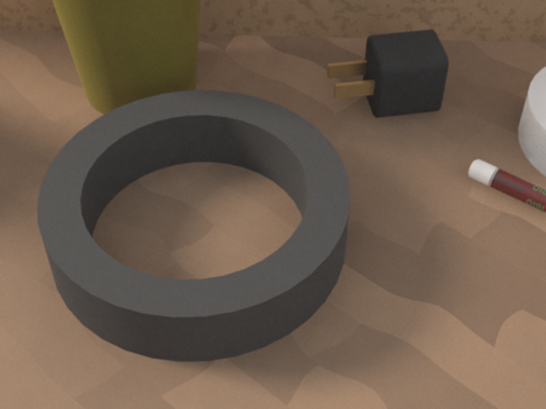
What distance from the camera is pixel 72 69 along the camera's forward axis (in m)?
0.379

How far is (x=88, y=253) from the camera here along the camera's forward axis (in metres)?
0.278

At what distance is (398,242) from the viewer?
0.313 m

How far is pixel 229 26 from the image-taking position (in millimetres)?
393

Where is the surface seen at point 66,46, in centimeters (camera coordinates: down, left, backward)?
(-7.0, 9.1, -39.0)

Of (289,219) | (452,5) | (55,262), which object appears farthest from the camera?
(452,5)

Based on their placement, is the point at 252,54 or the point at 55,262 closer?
the point at 55,262

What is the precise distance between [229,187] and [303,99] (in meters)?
0.058

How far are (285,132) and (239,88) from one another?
6.2 cm

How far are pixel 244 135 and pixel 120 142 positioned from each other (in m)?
0.045

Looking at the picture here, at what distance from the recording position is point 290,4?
383mm

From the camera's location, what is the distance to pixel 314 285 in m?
0.280

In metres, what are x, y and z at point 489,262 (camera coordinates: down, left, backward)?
(0.020, -0.075, -0.307)

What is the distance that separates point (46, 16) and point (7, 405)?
0.626ft

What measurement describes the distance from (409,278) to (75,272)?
0.111 metres

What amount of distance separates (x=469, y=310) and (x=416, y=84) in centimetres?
9.7

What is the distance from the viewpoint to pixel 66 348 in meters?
0.283

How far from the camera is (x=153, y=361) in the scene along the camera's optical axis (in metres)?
0.279

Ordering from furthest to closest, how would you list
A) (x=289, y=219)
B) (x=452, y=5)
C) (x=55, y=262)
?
(x=452, y=5) → (x=289, y=219) → (x=55, y=262)

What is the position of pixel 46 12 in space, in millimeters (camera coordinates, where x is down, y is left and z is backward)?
(-85, 100, -391)

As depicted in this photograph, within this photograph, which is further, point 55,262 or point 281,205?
point 281,205

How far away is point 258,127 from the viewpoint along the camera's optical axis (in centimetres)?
31.9

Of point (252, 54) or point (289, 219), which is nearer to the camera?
point (289, 219)
